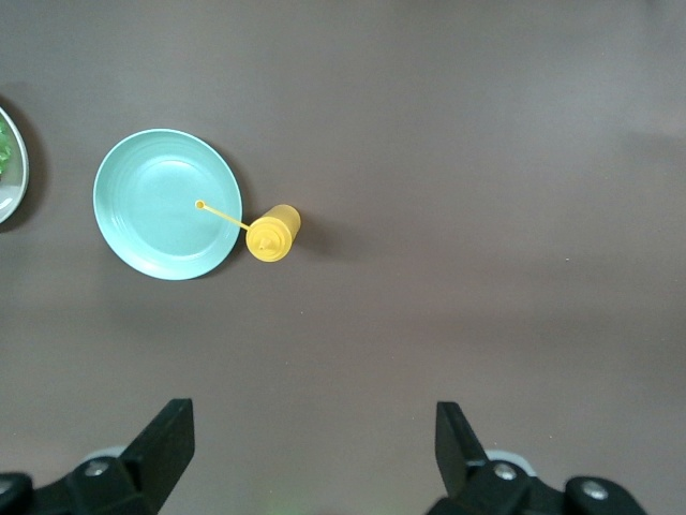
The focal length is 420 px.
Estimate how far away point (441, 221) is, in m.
0.565
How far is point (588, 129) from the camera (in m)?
0.535
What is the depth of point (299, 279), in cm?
58.7
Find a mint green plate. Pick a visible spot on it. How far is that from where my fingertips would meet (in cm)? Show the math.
Where the fingertips would meet: at (318, 410), depth: about 16.4 cm
Mint green plate: at (151, 179), depth: about 55.4 cm
Forward = object depth - fingertip depth = 55.4 - 16.4 = 39.0 cm
Right of the fingertips: about -24.9 cm
Down from the fingertips: about -16.6 cm
Distance = sqrt(forward^2 + right^2 + down^2) = sqrt(39.0^2 + (-24.9)^2 + (-16.6)^2) = 49.2 cm
